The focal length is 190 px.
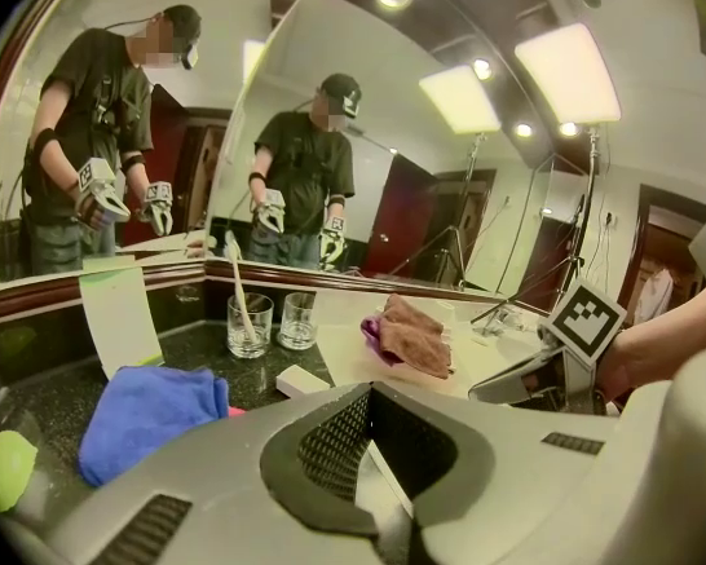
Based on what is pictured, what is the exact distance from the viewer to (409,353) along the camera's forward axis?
0.320 meters

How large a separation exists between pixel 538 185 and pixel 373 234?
155.8cm

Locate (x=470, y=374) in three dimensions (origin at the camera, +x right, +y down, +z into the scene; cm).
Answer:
(28.8, 23.1, 40.9)

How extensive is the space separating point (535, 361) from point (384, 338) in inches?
8.69

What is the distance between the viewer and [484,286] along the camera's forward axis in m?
1.445

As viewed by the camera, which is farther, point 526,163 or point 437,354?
point 526,163

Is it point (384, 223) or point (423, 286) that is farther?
point (384, 223)

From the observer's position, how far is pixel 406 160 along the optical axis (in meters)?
1.785

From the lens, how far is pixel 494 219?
1.388m

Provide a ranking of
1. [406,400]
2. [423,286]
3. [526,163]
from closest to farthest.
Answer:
[406,400] → [423,286] → [526,163]

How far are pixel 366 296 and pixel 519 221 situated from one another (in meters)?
1.548

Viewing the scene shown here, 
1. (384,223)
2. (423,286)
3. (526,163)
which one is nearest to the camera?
(423,286)

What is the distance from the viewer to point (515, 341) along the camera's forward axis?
69.4cm

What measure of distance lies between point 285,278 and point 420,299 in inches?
16.11

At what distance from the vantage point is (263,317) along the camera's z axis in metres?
0.302

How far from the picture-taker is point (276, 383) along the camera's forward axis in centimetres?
27.8

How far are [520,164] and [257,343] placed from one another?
2.096 metres

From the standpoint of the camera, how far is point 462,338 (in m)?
0.619

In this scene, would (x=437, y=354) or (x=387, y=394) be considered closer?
(x=387, y=394)

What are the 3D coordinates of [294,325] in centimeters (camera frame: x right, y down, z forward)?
(-11.1, 8.0, 35.7)

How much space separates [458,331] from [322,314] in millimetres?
524

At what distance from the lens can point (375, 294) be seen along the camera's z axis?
51.1 centimetres

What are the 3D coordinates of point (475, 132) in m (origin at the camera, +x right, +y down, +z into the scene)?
(0.684, -0.870, 0.825)
